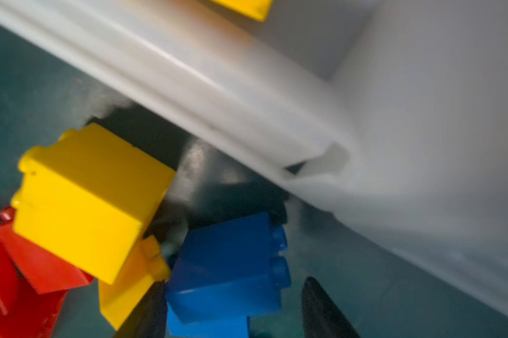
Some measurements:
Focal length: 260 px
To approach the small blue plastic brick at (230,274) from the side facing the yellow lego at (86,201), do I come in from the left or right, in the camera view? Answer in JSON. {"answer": "left"}
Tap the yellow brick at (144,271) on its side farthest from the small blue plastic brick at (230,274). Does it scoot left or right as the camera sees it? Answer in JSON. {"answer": "right"}
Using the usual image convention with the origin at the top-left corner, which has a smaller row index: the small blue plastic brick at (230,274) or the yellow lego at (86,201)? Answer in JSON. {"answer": "the yellow lego"}
